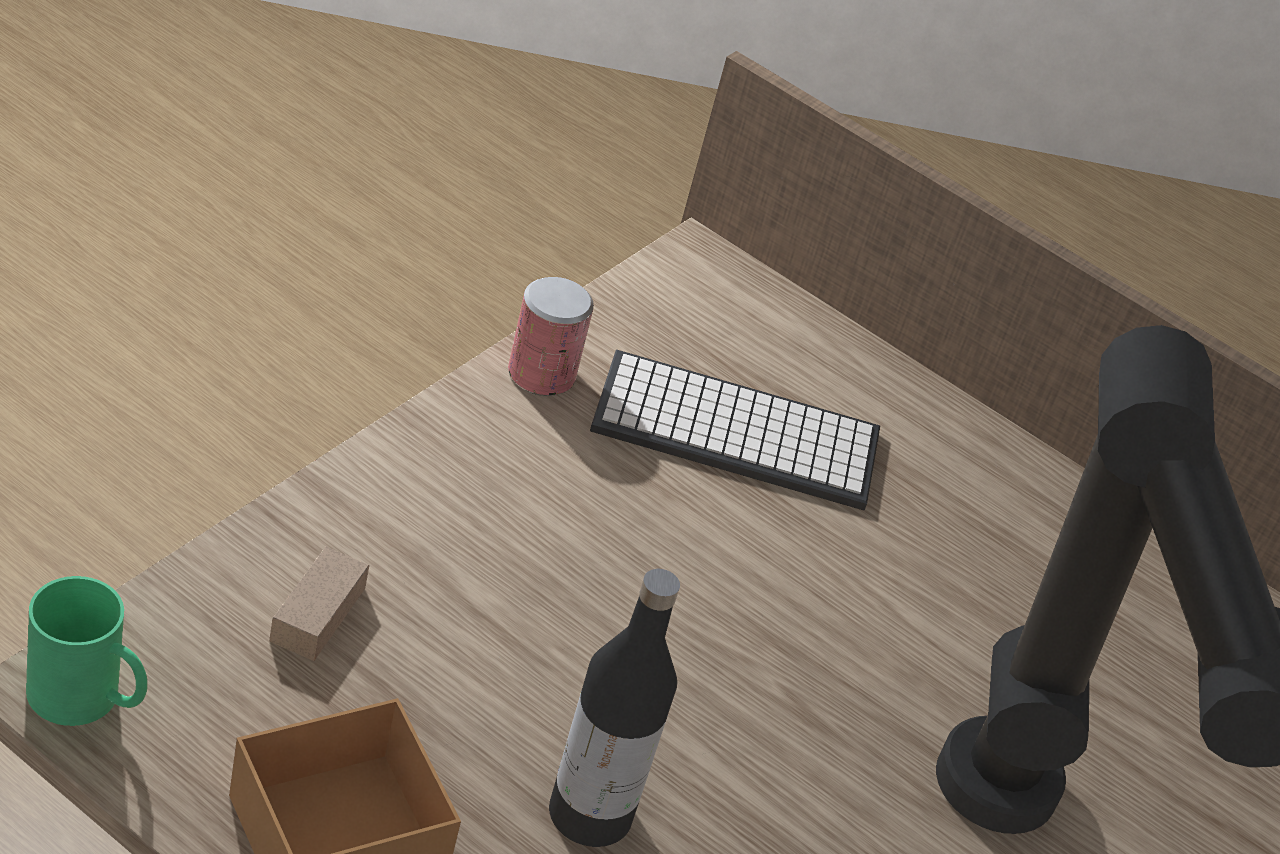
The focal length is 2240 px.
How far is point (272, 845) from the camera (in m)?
1.835
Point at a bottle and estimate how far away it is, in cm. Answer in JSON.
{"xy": [618, 723], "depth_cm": 185.4}
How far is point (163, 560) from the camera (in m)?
2.106
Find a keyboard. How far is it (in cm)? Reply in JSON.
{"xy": [737, 429], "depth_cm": 238.5}
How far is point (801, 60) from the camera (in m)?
4.314
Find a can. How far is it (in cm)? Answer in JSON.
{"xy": [550, 336], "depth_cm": 232.6}
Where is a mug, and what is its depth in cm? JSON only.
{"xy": [79, 668], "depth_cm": 189.6}
